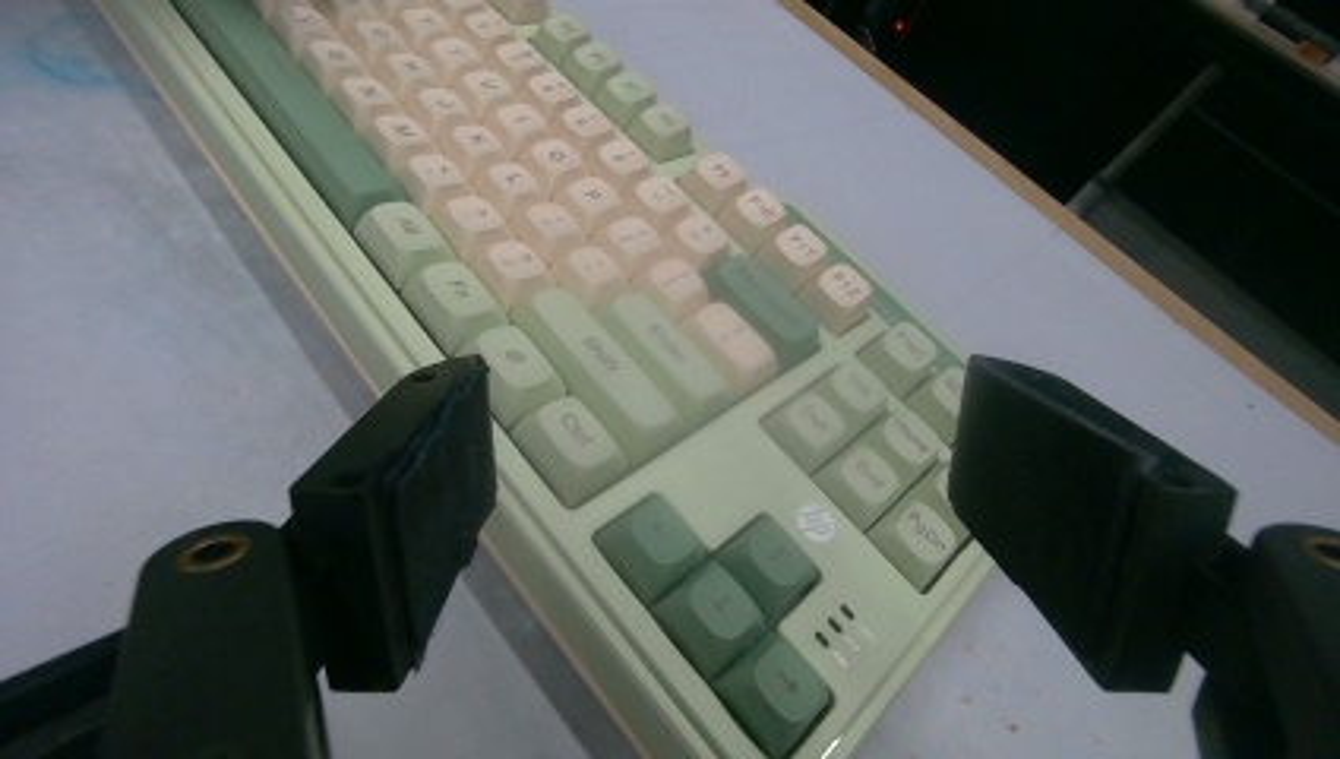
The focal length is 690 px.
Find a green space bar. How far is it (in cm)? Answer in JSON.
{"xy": [342, 166], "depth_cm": 17.9}
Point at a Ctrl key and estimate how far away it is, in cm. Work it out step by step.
Location: (560, 434)
Endpoints: (539, 409), (602, 489)
Span in the image = √((602 - 539)² + (489 - 409)²) = 102 px
Physical span ≈ 2.2 cm
Distance from the camera = focal length × physical span / span in the image = 690 × 2.2 / 102 = 14.9 cm
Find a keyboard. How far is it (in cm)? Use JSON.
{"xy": [504, 213], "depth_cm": 19.4}
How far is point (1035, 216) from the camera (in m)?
0.397
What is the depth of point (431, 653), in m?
0.140
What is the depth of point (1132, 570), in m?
0.069
